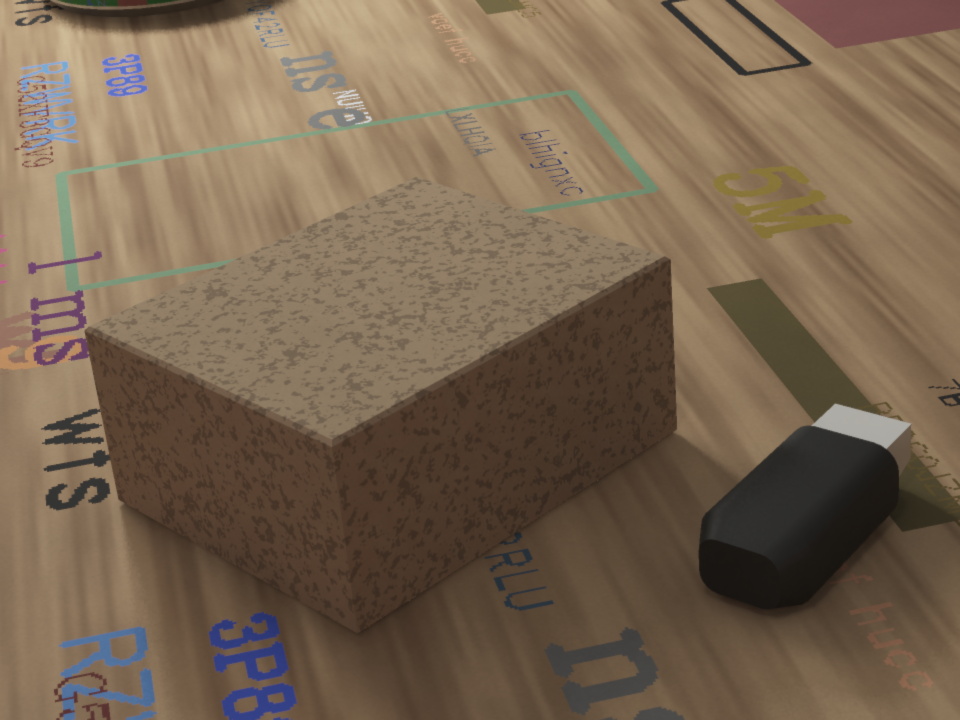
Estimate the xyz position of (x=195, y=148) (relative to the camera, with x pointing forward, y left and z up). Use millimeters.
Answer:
(546, 81, 60)

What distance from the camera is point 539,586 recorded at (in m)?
0.343

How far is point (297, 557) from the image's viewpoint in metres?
0.338

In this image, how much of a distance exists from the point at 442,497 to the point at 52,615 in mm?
74

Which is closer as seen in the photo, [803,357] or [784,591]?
[784,591]

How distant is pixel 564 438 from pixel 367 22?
30.6cm

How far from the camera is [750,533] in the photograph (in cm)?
32.6

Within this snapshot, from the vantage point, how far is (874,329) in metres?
0.417

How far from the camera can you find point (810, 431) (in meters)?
0.352

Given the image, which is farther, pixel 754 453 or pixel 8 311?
pixel 8 311

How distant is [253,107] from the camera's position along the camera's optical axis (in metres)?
0.571

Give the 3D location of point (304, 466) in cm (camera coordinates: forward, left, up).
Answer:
(32.4, 3.0, -1.8)

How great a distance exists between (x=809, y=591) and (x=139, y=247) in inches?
8.88

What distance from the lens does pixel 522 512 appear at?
35.7cm

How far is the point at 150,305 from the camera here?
1.202ft

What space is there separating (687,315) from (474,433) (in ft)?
0.342

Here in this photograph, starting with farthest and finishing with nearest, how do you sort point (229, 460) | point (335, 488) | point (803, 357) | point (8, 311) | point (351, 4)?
point (351, 4), point (8, 311), point (803, 357), point (229, 460), point (335, 488)
